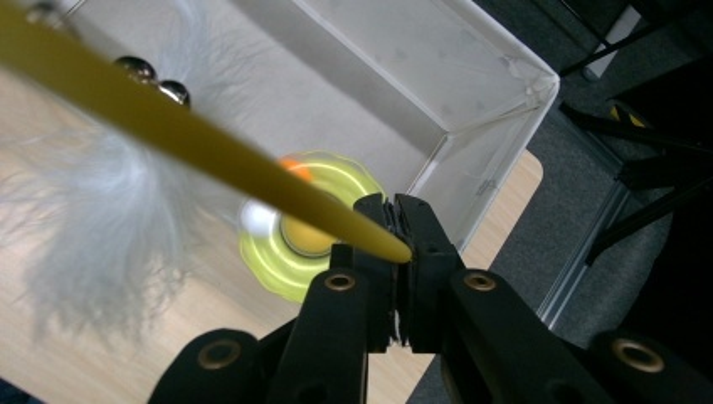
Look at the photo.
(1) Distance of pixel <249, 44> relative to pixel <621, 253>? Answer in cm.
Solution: 144.1cm
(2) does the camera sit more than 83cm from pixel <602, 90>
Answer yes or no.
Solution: yes
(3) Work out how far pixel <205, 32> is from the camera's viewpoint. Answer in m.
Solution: 0.452m
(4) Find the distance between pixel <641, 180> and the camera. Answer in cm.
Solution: 128.0cm
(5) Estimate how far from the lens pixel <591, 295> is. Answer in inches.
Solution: 50.1in
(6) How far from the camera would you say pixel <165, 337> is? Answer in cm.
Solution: 42.1cm
